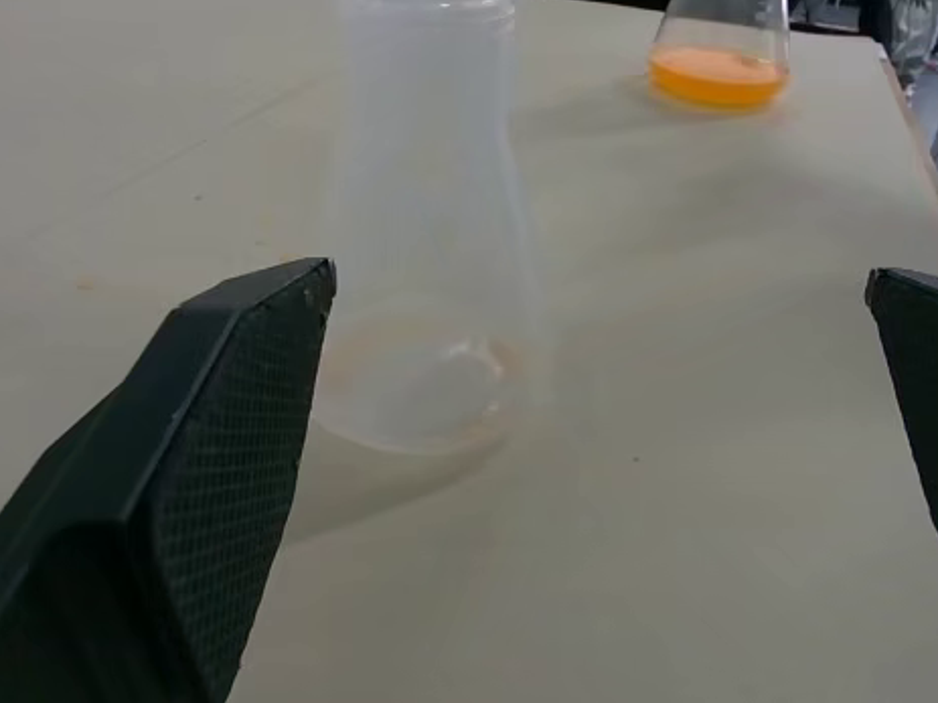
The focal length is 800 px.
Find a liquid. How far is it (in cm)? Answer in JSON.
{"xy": [706, 75], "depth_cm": 51.3}
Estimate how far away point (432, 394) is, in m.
0.248
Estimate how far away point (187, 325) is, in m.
0.073
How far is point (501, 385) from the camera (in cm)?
25.6
